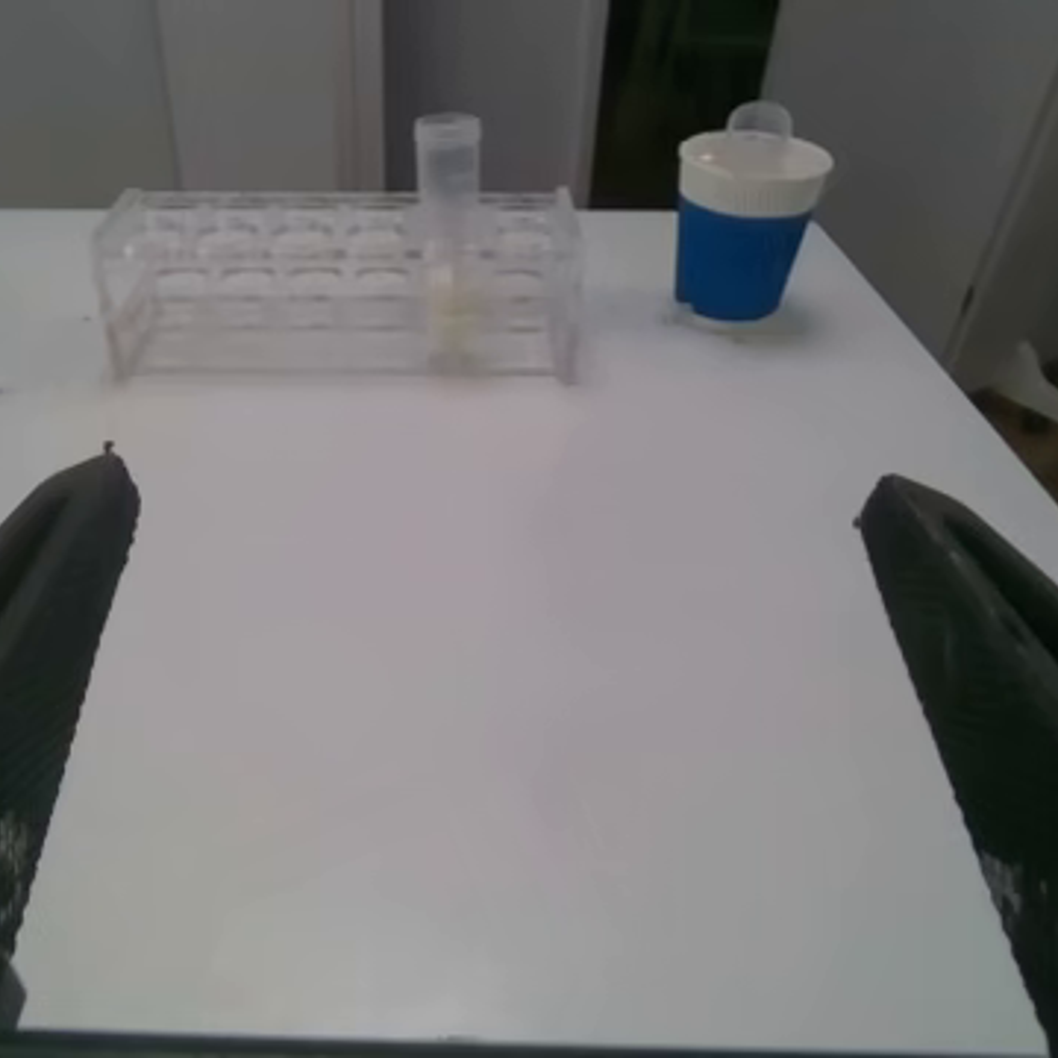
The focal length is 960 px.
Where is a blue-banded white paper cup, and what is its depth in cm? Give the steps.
Pixel: (756, 171)
Endpoints: (749, 319), (757, 105)
Size in pixels = √((757 - 749)² + (319 - 105)²) = 214 px
Physical size ≈ 11.2 cm
Depth = focal length × physical size / size in pixels = 960 × 11.2 / 214 = 50.2 cm
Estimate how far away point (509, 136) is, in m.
1.24
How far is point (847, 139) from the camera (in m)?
1.47
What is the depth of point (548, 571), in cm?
37.6
